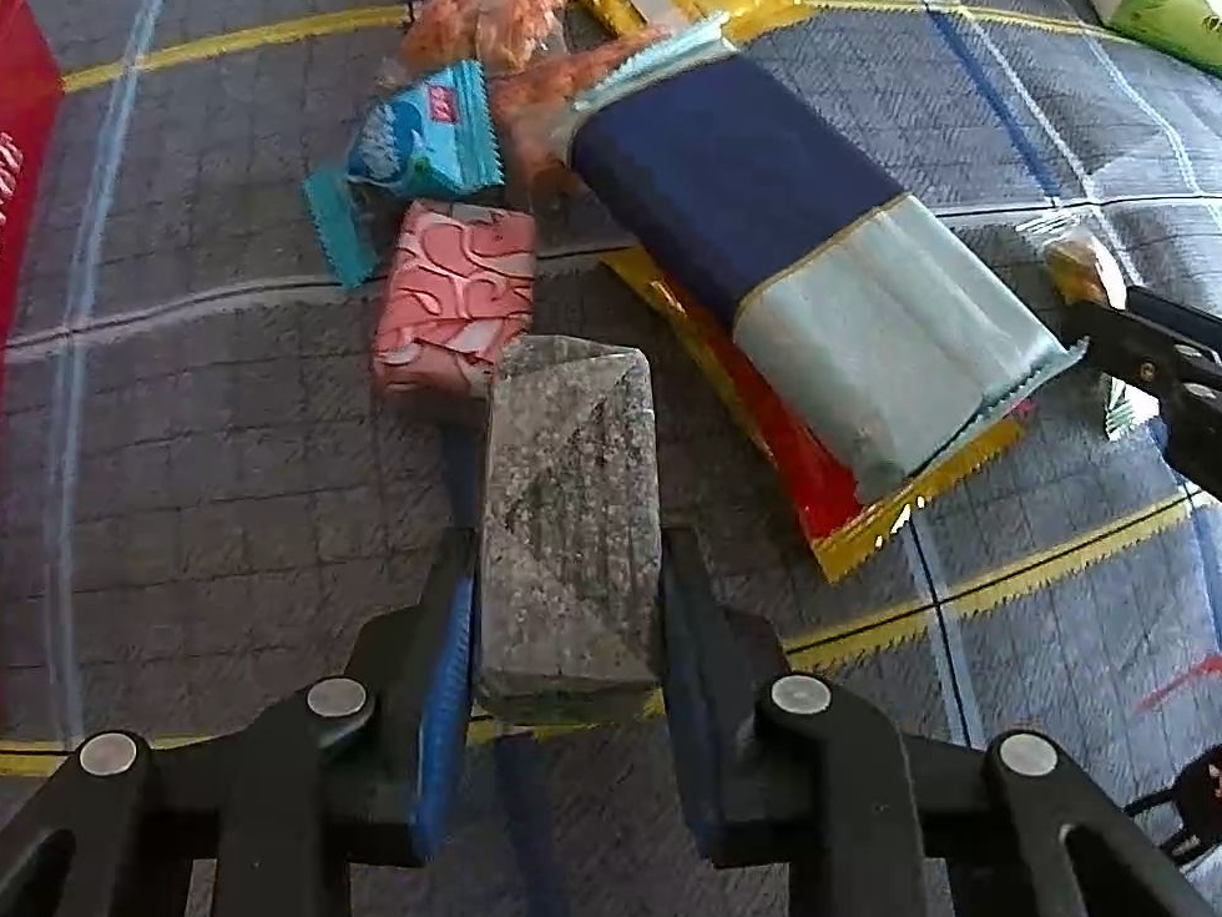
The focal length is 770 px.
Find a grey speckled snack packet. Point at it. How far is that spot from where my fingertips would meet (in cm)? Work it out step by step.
Where the fingertips would meet: pixel (569, 554), depth ≈ 13.1 cm
Grey speckled snack packet: pixel (566, 504), depth ≈ 11.6 cm
Forward = object depth - fingertip depth = 11.6 - 13.1 = -1.5 cm
Right of the fingertips ≈ 0.0 cm
Down from the fingertips ≈ -1.2 cm
Distance = √(forward² + right² + down²) = √((-1.5)² + 0.0² + (-1.2)²) = 1.9 cm
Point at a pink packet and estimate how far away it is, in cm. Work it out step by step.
Position in the image: (455, 298)
Opposite edges: (379, 296), (531, 316)
Size in the image = √((531 - 379)² + (316 - 296)²) = 153 px
Actual size ≈ 3.3 cm
Depth = focal length × actual size / size in the image = 770 × 3.3 / 153 = 16.6 cm
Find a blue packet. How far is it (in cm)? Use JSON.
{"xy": [412, 149], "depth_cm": 17.2}
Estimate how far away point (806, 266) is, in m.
0.145
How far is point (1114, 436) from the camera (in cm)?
18.4
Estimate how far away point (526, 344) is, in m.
0.140
